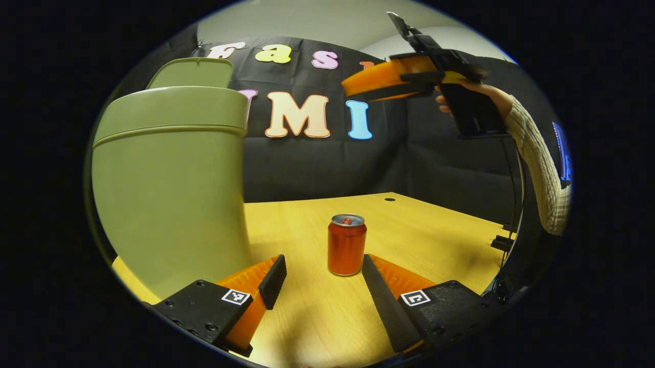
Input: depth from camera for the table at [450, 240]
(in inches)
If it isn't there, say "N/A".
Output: 12.1
